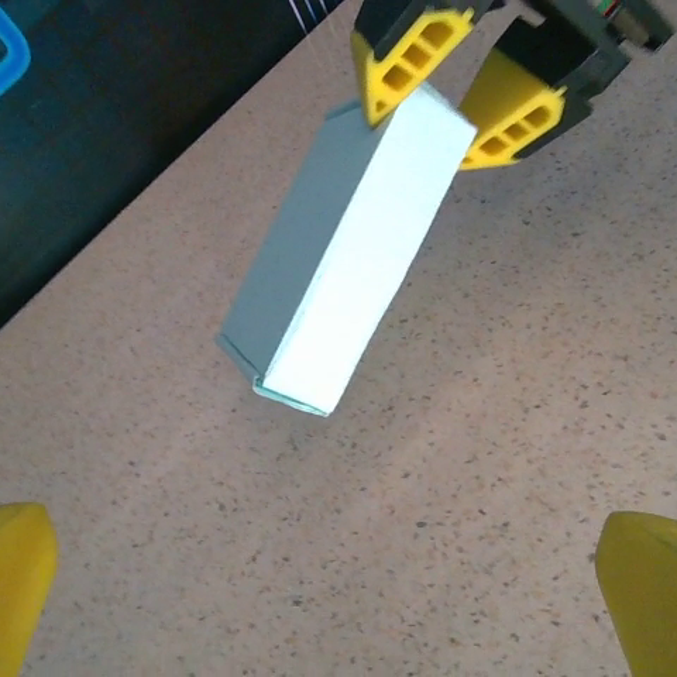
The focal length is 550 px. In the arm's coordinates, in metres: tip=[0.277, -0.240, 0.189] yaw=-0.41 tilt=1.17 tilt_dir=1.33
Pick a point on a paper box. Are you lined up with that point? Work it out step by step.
Paper box: pixel (346, 236)
Spot straight below the gripper: (494, 672)
Offset right in the image: about -0.015 m
Offset up in the image: about 0.148 m
Image right, in the arm's axes = (cos(yaw), sin(yaw)) = (cos(-0.41), sin(-0.41)) = (0.917, -0.399)
Image up, in the arm's axes = (-sin(yaw), cos(yaw)) = (0.399, 0.917)
Move = offset right * image right + offset up * image up = -0.015 * (0.917, -0.399) + 0.148 * (0.399, 0.917) = (0.045, 0.142) m
New position = tip + move = (0.277, -0.240) + (0.045, 0.142) = (0.322, -0.098) m
Distance to move = sqrt(0.045^2 + 0.142^2) = 0.149 m
Lined up (within 0.02 m)? 0.149 >= 0.02, so no
